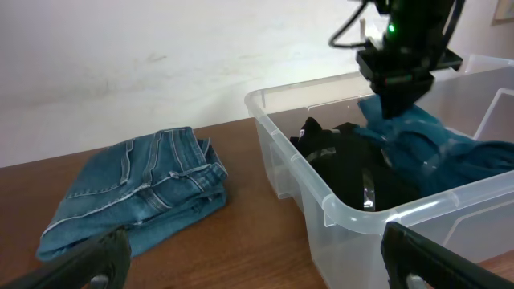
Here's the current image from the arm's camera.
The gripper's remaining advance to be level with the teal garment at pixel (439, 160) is 0.18 m.
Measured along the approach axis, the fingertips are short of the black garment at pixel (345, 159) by 0.21 m.
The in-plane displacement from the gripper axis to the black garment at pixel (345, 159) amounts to 0.11 m to the right and 0.08 m down.
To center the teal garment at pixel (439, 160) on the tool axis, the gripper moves 0.20 m to the right and 0.07 m down.
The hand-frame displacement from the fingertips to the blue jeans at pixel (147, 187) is 0.13 m to the left, 0.11 m down and 0.19 m forward.
